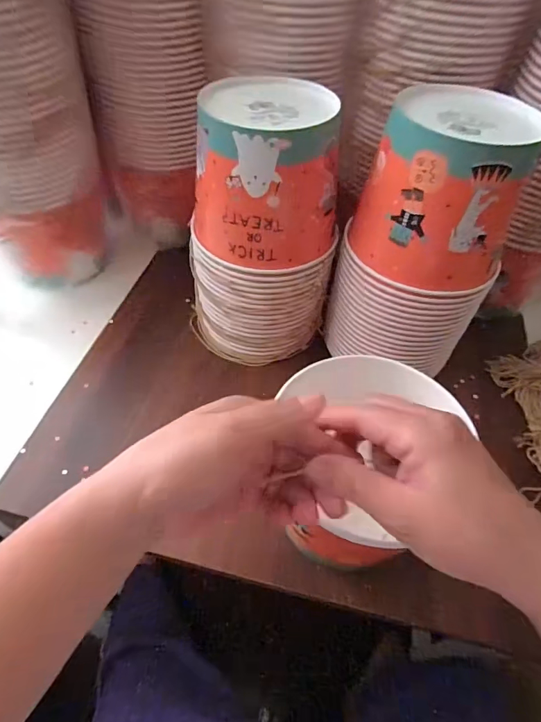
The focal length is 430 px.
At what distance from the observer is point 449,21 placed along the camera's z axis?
1.313 feet

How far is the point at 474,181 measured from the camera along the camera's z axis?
13.48 inches

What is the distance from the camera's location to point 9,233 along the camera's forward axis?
0.50 m

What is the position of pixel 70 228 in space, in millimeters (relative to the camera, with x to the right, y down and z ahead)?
(-252, -167, 540)

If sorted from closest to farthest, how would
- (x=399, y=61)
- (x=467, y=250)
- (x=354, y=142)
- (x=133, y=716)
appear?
(x=467, y=250) → (x=399, y=61) → (x=354, y=142) → (x=133, y=716)

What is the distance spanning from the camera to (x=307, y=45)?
44.6cm

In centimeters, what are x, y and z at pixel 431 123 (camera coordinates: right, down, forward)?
(13.6, -20.1, 36.3)

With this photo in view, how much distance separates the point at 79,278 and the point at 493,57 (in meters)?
0.54

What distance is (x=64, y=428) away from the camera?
478 millimetres

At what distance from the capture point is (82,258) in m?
0.58

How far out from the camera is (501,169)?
33.5 centimetres

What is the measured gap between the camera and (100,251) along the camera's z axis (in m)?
0.61

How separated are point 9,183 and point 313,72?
352 mm

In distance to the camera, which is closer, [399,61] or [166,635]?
[399,61]

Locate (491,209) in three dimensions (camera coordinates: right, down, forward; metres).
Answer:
(0.185, -0.127, 0.358)

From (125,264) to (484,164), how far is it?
0.52 metres

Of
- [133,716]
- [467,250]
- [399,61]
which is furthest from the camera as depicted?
[133,716]

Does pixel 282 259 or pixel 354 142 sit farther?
pixel 354 142

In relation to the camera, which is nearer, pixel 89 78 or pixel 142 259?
pixel 89 78

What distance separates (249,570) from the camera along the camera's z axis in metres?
0.40

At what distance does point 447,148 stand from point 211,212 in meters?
0.22

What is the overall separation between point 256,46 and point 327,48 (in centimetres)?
7.5

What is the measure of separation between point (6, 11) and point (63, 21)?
0.165 feet
